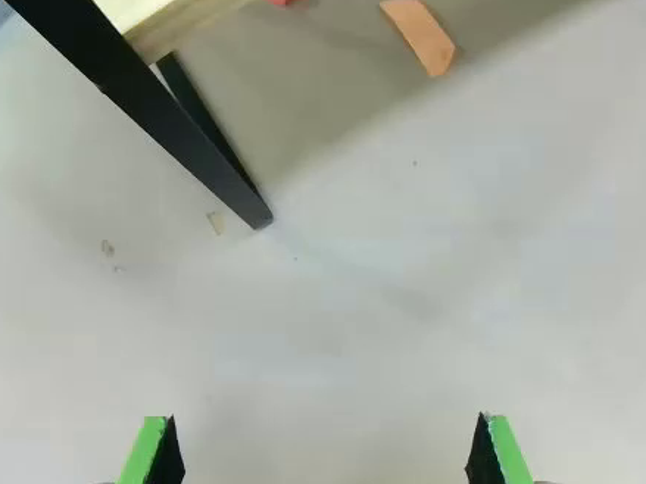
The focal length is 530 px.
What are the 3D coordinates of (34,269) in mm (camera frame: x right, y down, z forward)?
(-156, 14, 261)

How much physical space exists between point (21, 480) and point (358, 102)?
0.888ft

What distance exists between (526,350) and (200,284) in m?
0.155

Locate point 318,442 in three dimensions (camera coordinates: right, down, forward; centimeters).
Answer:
(-0.2, 9.0, 23.0)

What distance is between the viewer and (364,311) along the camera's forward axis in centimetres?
23.9

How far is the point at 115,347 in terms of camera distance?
0.814ft

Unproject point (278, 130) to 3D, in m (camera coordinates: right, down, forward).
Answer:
(-0.022, -0.055, 0.260)

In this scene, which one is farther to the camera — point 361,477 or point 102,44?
point 361,477

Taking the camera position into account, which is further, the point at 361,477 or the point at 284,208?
the point at 284,208

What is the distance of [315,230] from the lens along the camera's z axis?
9.79 inches

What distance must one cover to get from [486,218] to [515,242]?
0.018m

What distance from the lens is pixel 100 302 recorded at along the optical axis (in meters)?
0.253

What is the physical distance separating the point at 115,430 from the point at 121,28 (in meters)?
0.207

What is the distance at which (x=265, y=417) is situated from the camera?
0.234 m

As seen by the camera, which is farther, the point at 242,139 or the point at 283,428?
the point at 242,139

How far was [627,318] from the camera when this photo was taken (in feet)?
0.737

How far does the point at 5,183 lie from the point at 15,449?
15.2 centimetres

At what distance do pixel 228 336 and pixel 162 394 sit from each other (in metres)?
0.044

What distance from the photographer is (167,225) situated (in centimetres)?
25.7

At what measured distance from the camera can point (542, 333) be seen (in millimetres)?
228

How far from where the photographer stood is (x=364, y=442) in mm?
228

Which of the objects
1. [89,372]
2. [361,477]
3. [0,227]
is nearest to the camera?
[361,477]

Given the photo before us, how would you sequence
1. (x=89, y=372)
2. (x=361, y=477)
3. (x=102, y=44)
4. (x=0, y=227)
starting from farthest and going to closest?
1. (x=0, y=227)
2. (x=89, y=372)
3. (x=361, y=477)
4. (x=102, y=44)
